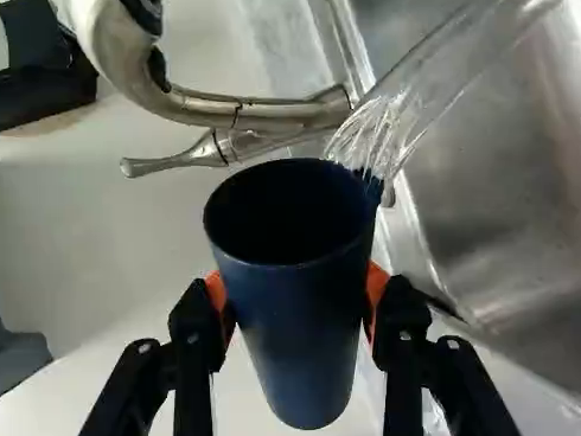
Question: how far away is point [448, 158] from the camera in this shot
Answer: 29.0 cm

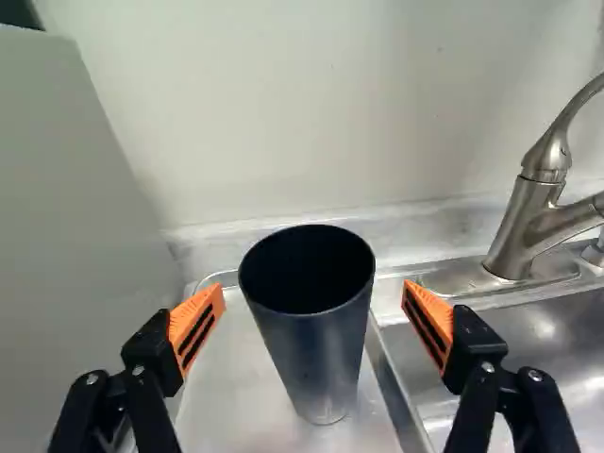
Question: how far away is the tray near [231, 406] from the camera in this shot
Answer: 22.6 cm

